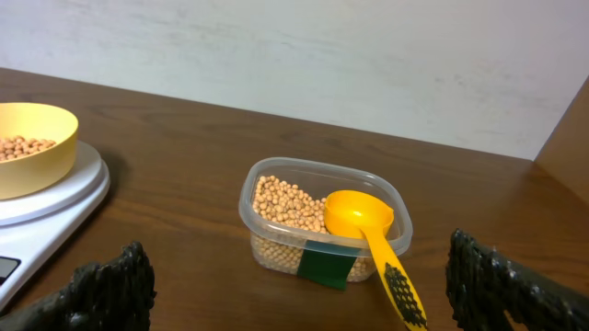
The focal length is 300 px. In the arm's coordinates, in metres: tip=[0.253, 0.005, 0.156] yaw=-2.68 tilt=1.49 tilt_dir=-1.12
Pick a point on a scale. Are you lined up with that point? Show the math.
Scale: at (41, 216)
Going straight down, the gripper lands: below the image
Offset right in the image: about -0.206 m
Offset up in the image: about 0.140 m
Image right, in the arm's axes = (cos(yaw), sin(yaw)) = (cos(-2.68), sin(-2.68)) = (-0.895, -0.445)
Image up, in the arm's axes = (-sin(yaw), cos(yaw)) = (0.445, -0.895)
Move = offset right * image right + offset up * image up = -0.206 * (-0.895, -0.445) + 0.140 * (0.445, -0.895) = (0.247, -0.034) m
Goal = tip + move = (0.253, 0.005) + (0.247, -0.034) = (0.500, -0.029) m
Distance to move = sqrt(0.247^2 + (-0.034)^2) = 0.249 m
Lined up (within 0.02 m)? 0.249 >= 0.02, so no
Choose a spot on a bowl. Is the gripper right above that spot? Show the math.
Bowl: at (38, 120)
Going straight down, the gripper lands: below the image
Offset right in the image: about -0.261 m
Offset up in the image: about 0.227 m
Image right, in the arm's axes = (cos(yaw), sin(yaw)) = (cos(-2.68), sin(-2.68)) = (-0.895, -0.445)
Image up, in the arm's axes = (-sin(yaw), cos(yaw)) = (0.445, -0.895)
Move = offset right * image right + offset up * image up = -0.261 * (-0.895, -0.445) + 0.227 * (0.445, -0.895) = (0.335, -0.087) m
Goal = tip + move = (0.253, 0.005) + (0.335, -0.087) = (0.588, -0.082) m
Distance to move = sqrt(0.335^2 + (-0.087)^2) = 0.346 m
Lined up (within 0.02 m)? 0.346 >= 0.02, so no
